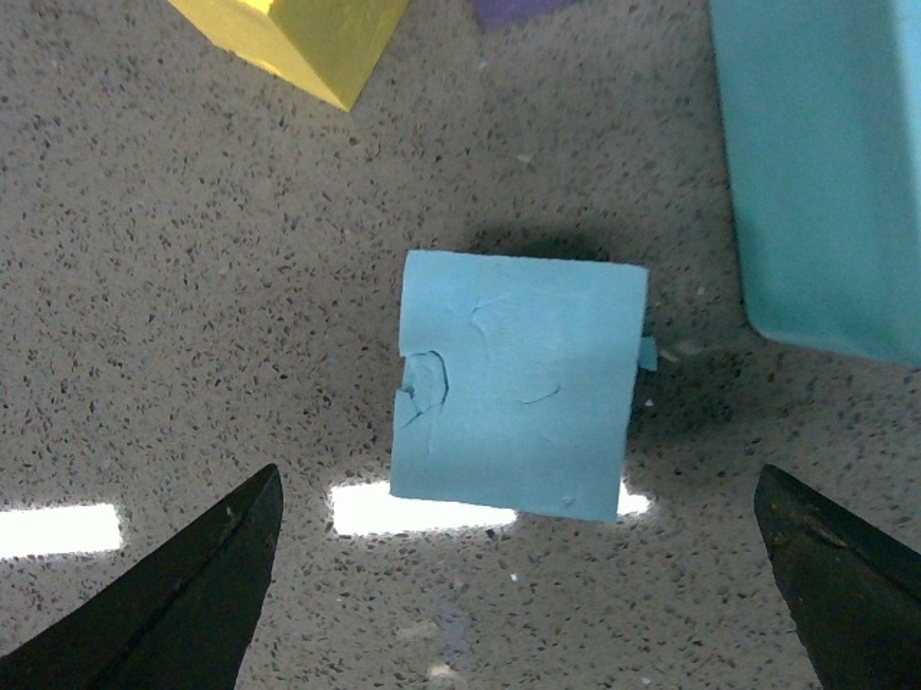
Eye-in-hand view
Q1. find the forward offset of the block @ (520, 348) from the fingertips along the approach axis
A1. About 4.0 centimeters along the axis.

